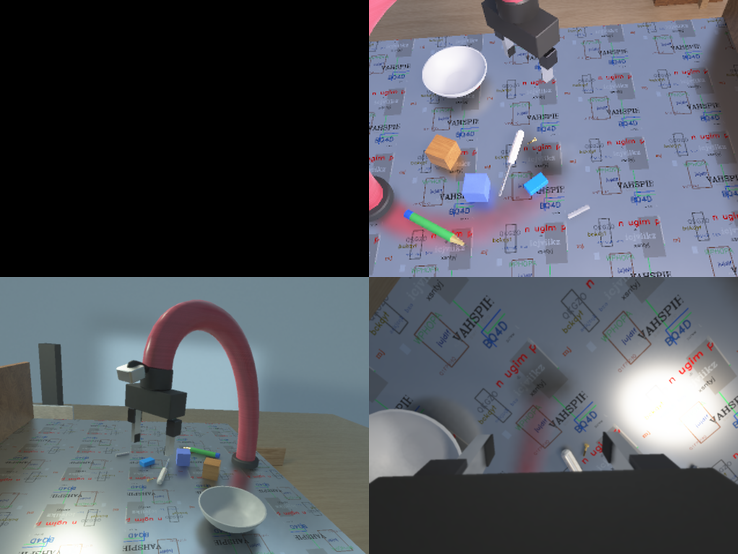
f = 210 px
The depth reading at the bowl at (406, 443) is 301 mm.
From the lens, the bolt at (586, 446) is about 312 mm away.
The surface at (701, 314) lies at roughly 277 mm from the camera.
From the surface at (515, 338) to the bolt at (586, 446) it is 182 mm.
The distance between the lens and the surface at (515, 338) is 275 mm.
